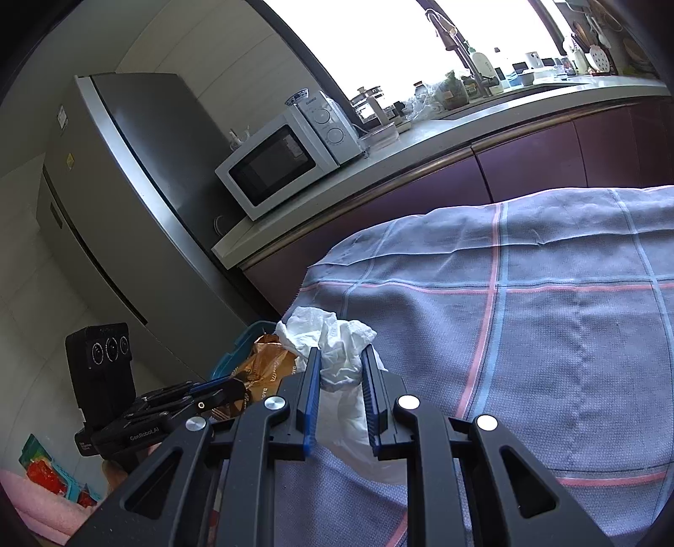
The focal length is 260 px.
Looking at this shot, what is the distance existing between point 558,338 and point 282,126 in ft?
2.601

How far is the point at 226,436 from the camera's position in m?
0.065

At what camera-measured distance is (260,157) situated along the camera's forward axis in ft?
2.360

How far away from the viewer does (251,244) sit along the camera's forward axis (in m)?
0.680

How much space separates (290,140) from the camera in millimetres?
664

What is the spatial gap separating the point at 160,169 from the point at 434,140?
31.48 inches

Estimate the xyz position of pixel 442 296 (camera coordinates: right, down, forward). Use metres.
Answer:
(0.099, 0.005, 0.231)

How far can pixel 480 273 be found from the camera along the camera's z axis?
222mm

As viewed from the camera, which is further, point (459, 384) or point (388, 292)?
point (388, 292)

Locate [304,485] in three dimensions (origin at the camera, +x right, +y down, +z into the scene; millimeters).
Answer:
(-26, 147, 154)

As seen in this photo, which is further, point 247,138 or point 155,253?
point 247,138

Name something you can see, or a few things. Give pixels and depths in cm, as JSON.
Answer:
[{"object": "crumpled white tissue", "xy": [333, 345], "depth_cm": 11.3}, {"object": "fridge", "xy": [127, 189], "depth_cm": 51.6}]

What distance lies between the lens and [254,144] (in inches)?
27.10

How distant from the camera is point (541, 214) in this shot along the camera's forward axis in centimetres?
20.4

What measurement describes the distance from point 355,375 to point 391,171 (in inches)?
20.31

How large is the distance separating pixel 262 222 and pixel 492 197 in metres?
0.666

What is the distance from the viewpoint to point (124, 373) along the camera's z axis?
179mm

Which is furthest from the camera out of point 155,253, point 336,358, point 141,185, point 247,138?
point 247,138
